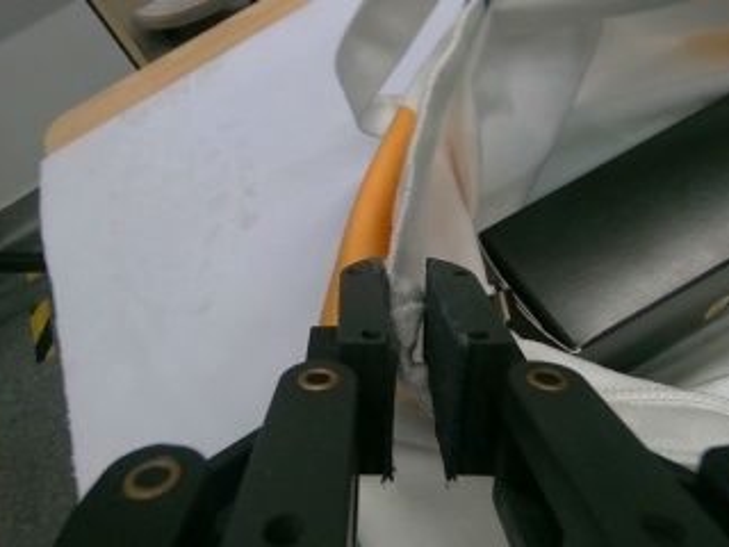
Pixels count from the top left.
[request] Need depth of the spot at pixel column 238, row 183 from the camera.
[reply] ~0.292 m.
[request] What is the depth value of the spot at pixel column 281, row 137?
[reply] ~0.305 m.
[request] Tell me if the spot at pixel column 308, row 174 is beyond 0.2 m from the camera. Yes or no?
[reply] Yes.
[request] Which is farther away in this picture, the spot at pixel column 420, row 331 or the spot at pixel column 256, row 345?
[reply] The spot at pixel column 256, row 345.
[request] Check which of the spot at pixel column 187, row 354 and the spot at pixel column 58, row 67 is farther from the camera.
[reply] The spot at pixel column 58, row 67.
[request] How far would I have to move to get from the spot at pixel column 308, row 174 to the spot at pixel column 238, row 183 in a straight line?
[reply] ~0.045 m.
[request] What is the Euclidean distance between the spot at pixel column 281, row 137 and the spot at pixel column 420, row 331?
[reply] ~0.233 m.
